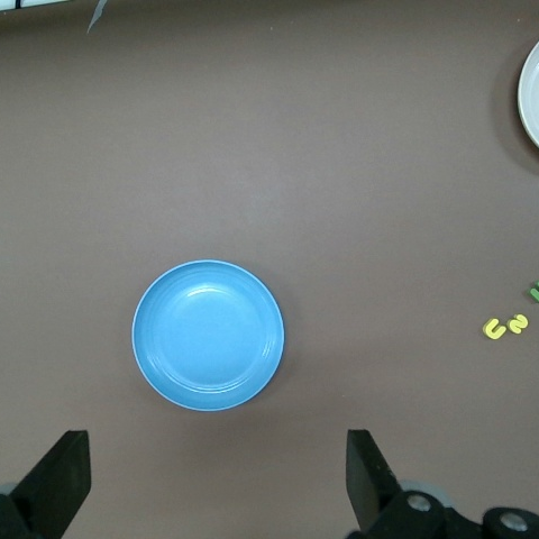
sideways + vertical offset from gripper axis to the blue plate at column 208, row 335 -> 1.7 in to the left, 2.2 in down.
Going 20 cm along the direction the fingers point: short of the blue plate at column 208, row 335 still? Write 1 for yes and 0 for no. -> 1
